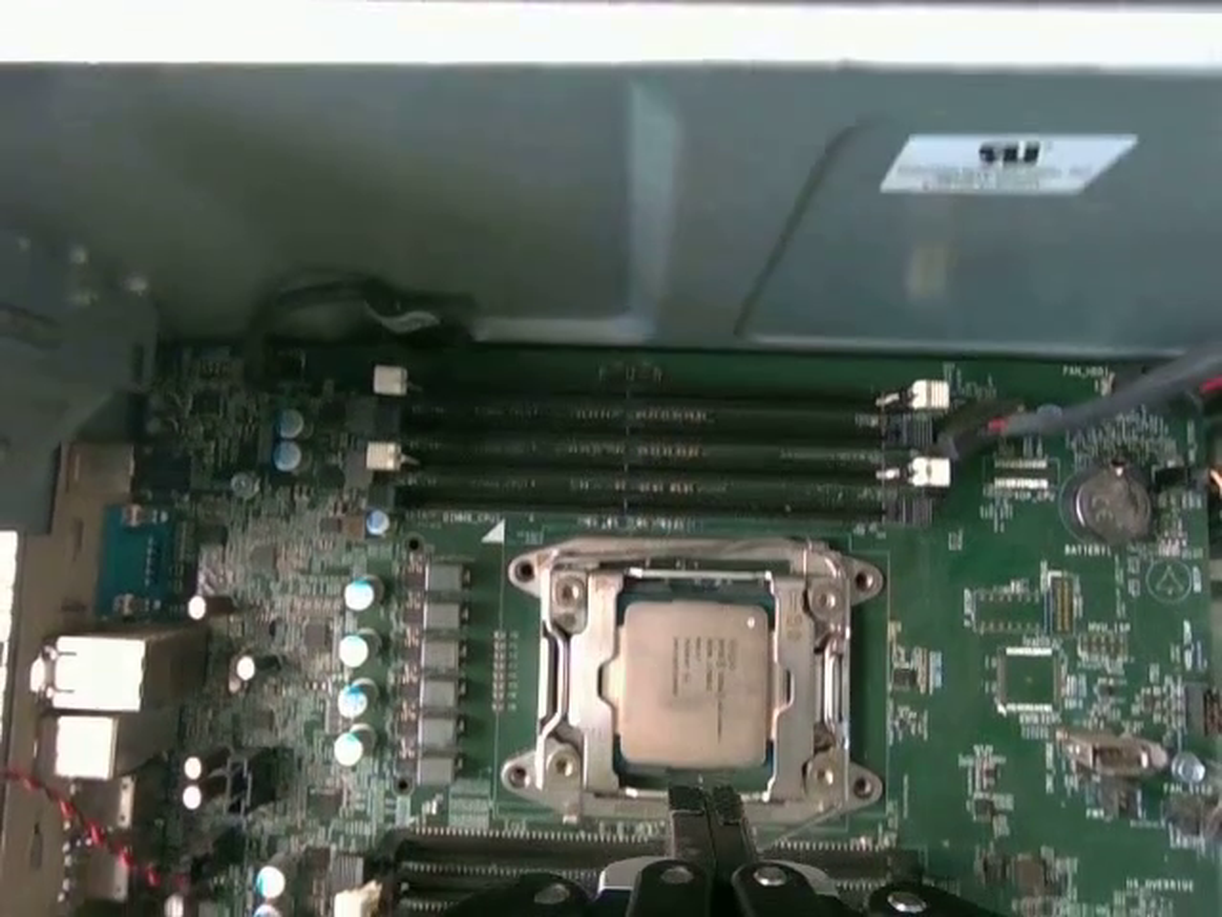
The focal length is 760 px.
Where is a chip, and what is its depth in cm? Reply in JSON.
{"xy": [694, 669], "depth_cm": 20.0}
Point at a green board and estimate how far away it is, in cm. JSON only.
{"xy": [1012, 631], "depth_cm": 20.7}
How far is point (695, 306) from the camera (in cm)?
18.3
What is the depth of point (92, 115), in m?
0.108
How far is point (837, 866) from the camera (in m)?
0.199
